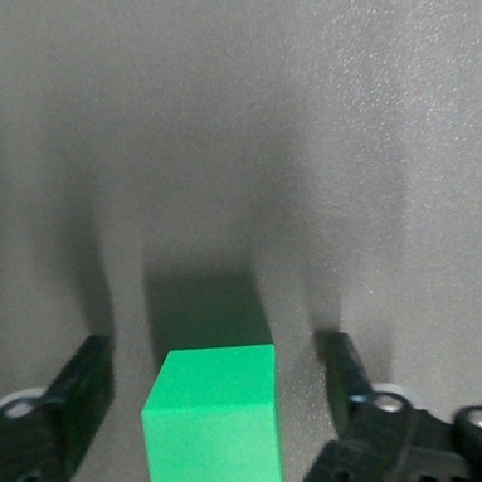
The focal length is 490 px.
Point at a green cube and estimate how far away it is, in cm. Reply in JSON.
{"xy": [212, 405], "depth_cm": 12.7}
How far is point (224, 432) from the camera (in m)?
0.126
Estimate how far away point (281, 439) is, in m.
0.162
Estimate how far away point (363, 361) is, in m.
0.157
